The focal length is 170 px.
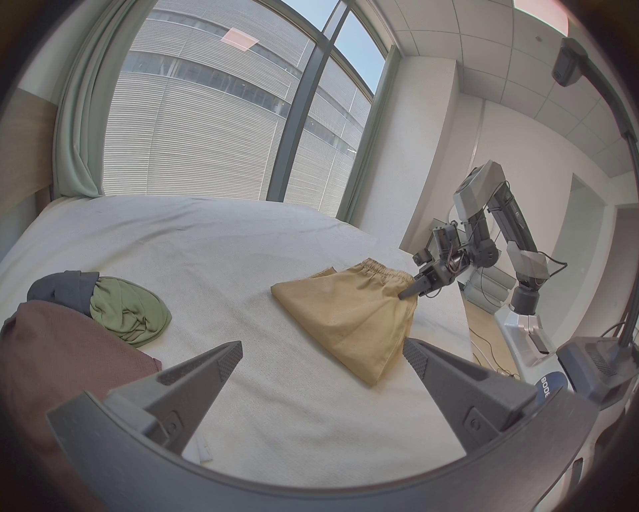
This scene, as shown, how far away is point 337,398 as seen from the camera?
0.185 meters

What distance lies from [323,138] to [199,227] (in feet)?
5.077

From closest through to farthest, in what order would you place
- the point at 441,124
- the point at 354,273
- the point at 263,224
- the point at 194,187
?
the point at 354,273
the point at 263,224
the point at 194,187
the point at 441,124

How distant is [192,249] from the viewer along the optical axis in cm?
37.9

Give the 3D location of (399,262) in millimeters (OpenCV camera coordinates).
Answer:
(396, 32, 806)

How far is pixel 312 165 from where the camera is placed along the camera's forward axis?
1.615m

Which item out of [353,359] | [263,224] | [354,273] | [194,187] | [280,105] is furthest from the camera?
[280,105]

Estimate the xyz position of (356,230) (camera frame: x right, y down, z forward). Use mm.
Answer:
(274, -193, 1261)

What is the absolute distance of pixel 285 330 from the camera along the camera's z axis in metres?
0.271

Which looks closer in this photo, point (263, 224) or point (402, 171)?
point (263, 224)

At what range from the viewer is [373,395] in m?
0.198

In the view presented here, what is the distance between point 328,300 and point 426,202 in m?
2.491

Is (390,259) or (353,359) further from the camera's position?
(390,259)

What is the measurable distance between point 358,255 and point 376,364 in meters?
0.543

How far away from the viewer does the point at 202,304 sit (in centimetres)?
25.2

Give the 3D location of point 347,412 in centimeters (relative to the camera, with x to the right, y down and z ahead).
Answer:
(3.5, 19.7, 17.0)

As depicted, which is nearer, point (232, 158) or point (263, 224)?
point (263, 224)

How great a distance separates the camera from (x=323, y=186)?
1.873 meters

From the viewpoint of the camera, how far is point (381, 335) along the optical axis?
0.260 meters

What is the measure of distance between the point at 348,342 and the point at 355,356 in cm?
2.5

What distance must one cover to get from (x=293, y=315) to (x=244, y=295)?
10.4 centimetres

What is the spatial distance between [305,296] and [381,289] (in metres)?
0.168

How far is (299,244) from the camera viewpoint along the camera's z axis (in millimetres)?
633
